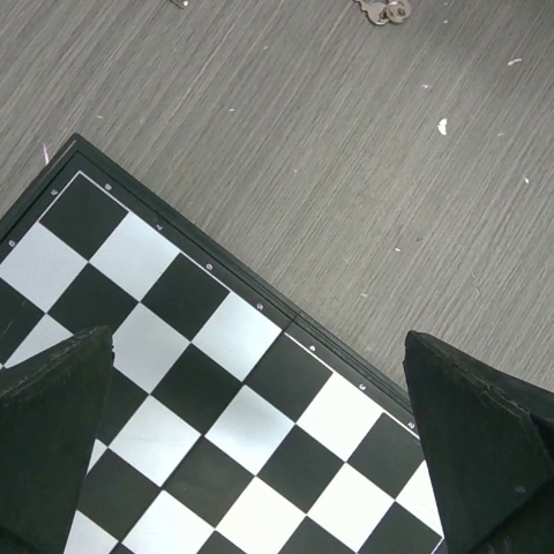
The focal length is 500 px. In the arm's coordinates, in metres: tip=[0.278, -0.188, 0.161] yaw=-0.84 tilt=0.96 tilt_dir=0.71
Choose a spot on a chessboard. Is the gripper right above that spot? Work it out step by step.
Chessboard: at (260, 461)
Where the gripper would land: (249, 332)
Error right in the picture ~ 0.007 m
Error up in the picture ~ -0.070 m
Picture right, in the arm's axes = (cos(yaw), sin(yaw)) = (cos(-0.84), sin(-0.84)) = (0.667, -0.745)
Picture up, in the arm's axes = (-sin(yaw), cos(yaw)) = (0.745, 0.667)
Move = error right * picture right + error up * picture up = 0.007 * (0.667, -0.745) + (-0.070) * (0.745, 0.667) = (-0.047, -0.052) m
Goal = tip + move = (0.278, -0.188) + (-0.047, -0.052) = (0.231, -0.240) m
Length of the move = sqrt((-0.047)**2 + (-0.052)**2) = 0.070 m
Lined up (within 0.02 m)? 0.070 >= 0.02, so no
